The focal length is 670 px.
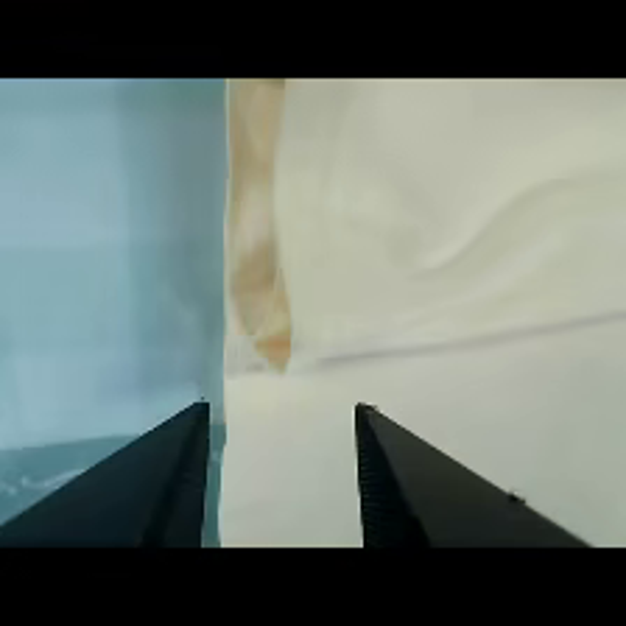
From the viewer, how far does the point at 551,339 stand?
26.4 cm

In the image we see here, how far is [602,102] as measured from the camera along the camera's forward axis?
0.208 m

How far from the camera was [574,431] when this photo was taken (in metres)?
0.300

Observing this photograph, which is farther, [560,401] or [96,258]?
[560,401]

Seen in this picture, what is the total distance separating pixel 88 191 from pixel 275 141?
0.055 meters

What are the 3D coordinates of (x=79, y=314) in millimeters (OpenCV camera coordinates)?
(-66, -3, 210)

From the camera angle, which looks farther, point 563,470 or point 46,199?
point 563,470

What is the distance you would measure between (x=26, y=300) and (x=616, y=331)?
22.1 centimetres

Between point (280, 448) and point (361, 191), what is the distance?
109 mm

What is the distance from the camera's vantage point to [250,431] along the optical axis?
255 mm

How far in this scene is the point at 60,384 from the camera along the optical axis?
0.224 m

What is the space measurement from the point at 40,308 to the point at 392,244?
4.48 inches

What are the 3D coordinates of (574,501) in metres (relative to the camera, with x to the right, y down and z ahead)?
(0.139, 0.088, 0.330)

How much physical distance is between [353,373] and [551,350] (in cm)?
8.3

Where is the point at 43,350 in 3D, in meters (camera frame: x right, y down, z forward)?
(-0.080, 0.009, 0.215)

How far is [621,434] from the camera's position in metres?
0.309

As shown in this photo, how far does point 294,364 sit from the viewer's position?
242 mm

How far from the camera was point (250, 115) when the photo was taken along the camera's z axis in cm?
18.9

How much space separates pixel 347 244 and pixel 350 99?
47mm

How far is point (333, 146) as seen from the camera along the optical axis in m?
0.196

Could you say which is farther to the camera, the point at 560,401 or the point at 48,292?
the point at 560,401
